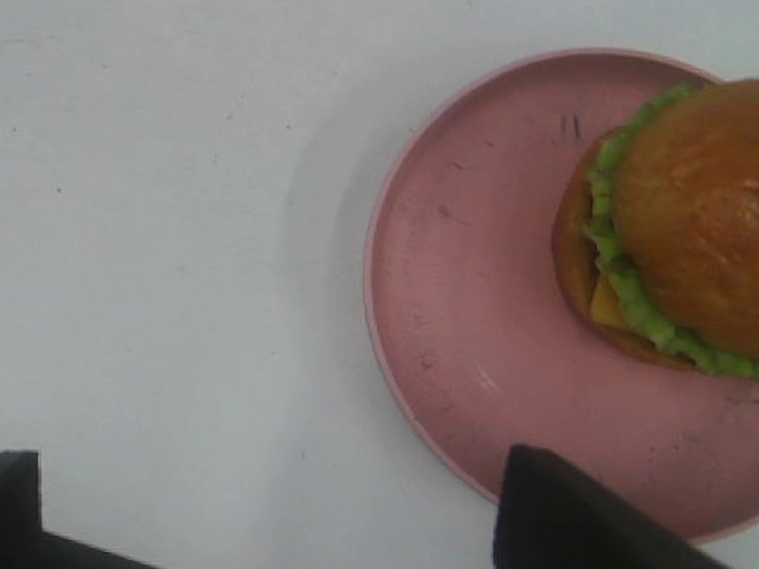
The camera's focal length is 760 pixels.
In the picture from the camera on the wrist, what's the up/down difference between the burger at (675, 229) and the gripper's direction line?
0.6 cm up
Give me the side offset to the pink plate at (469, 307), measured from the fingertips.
8.9 cm to the right
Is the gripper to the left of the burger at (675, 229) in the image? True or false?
true
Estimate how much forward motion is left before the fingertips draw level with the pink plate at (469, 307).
~20.0 cm
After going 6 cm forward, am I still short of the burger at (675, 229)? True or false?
true
